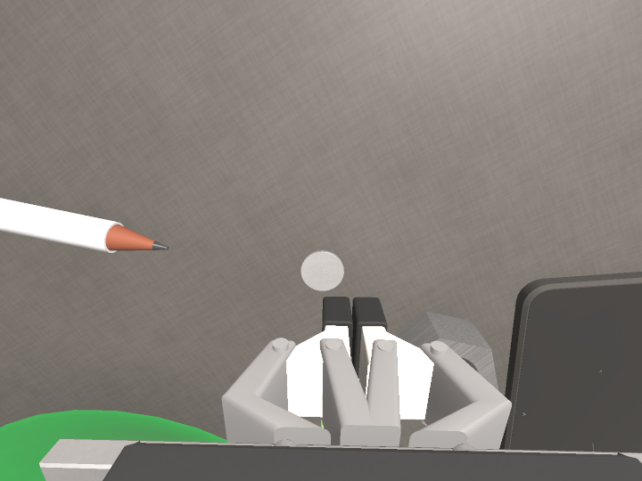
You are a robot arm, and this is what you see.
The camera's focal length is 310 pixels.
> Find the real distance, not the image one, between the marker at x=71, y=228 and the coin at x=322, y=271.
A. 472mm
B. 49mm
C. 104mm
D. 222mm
C
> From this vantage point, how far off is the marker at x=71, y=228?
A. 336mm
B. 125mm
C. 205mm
B
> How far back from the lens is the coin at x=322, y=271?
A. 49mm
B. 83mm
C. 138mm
C
